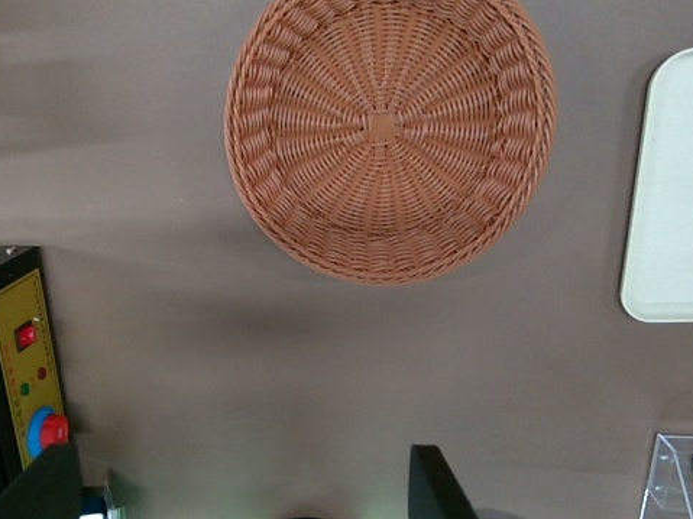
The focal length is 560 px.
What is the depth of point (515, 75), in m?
0.493
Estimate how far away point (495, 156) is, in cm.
53.5
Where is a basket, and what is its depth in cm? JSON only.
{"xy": [391, 106], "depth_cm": 53.4}
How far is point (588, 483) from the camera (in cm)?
65.8
